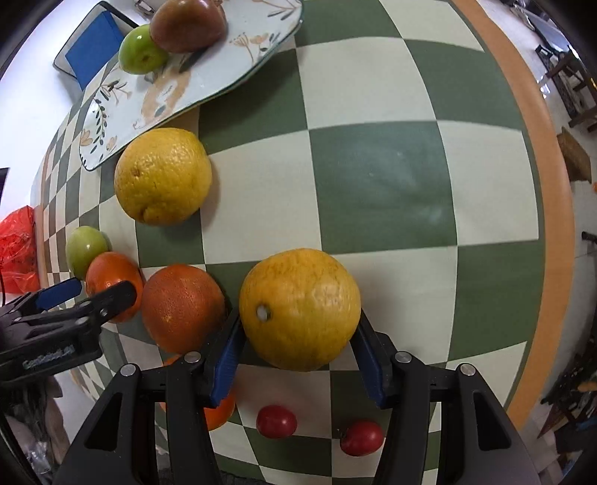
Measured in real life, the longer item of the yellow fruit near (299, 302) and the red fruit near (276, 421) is the yellow fruit.
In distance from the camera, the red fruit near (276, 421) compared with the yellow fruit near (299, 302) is farther.
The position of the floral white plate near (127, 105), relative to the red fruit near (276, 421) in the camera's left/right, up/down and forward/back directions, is 165 mm to the left, 273 mm up and 26 mm forward.
